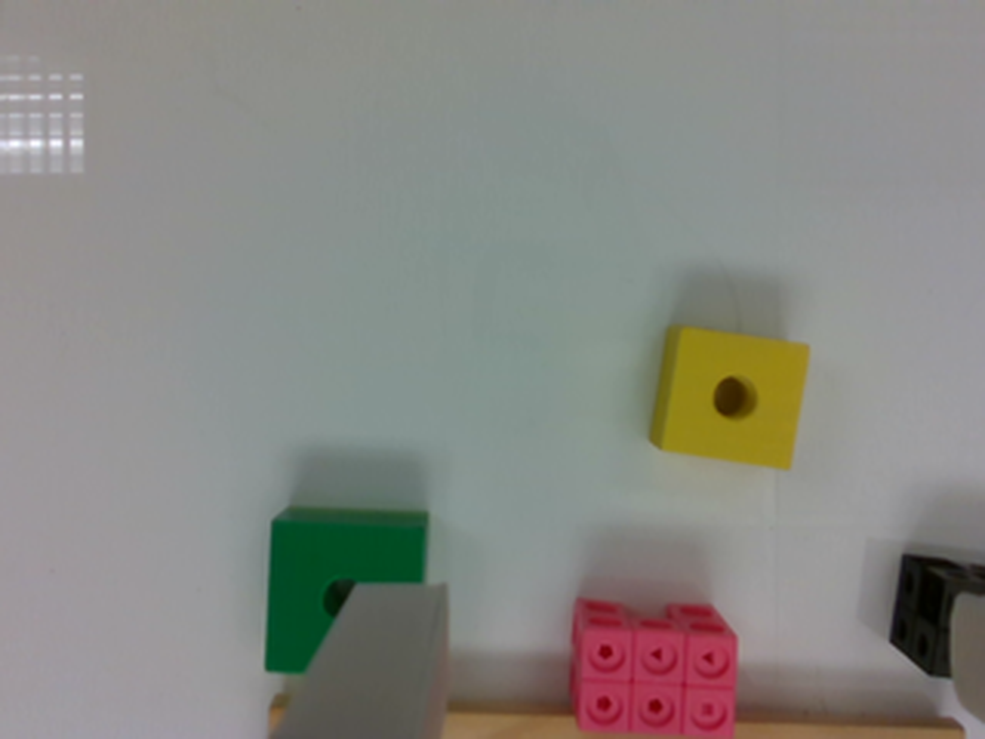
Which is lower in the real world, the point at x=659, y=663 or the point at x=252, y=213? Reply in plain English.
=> It's the point at x=252, y=213.
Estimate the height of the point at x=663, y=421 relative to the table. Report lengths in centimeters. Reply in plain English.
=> Its height is 2.3 cm.
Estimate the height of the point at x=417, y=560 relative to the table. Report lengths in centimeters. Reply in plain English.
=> It's 2.9 cm up.
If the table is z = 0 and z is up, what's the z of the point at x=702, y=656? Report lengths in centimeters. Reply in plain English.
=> It's 3.6 cm up.
